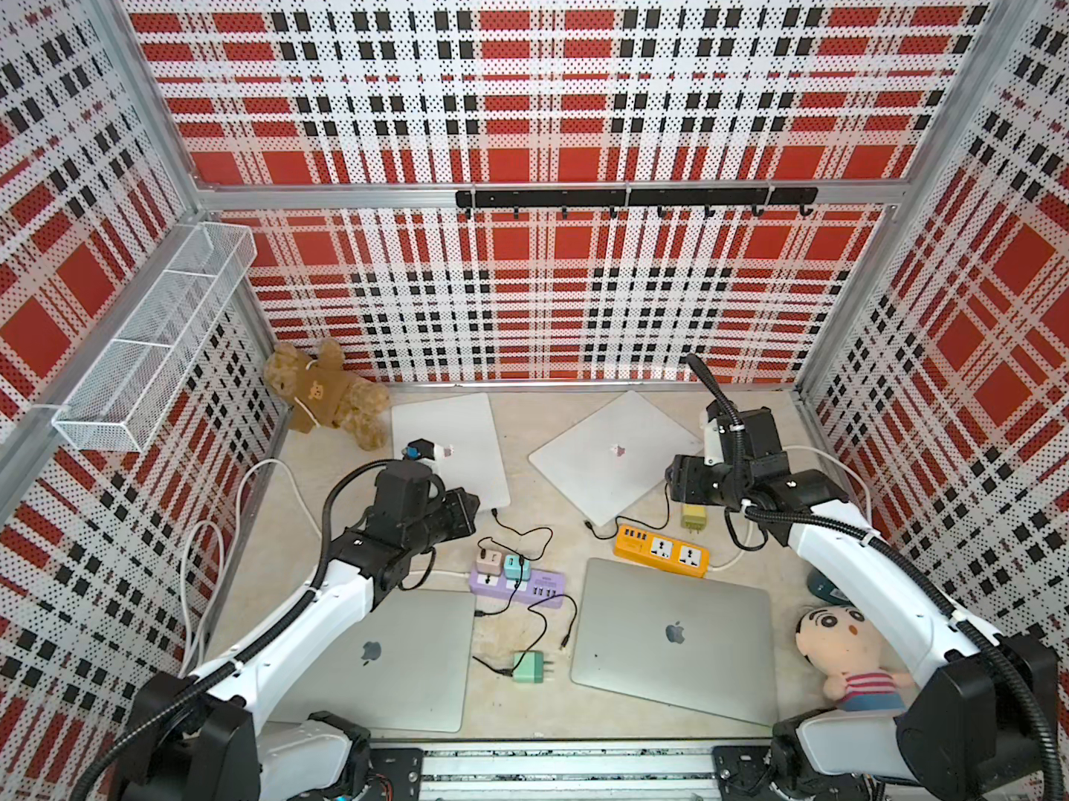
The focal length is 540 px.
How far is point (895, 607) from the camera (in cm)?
46.7
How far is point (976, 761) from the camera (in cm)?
41.0
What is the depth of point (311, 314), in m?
1.125
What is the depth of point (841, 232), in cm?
98.8
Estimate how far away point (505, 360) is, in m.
1.252
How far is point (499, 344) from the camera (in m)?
1.215
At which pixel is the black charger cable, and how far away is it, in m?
(537, 605), 0.879 m
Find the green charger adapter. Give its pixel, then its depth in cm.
(532, 666), 82.8 cm
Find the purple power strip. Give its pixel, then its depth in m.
(540, 587), 0.902 m
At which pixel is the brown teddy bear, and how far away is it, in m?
(319, 390), 1.117 m
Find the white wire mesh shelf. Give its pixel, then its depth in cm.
(132, 376), 72.5 cm
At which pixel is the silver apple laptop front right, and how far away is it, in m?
(679, 639), 0.862 m
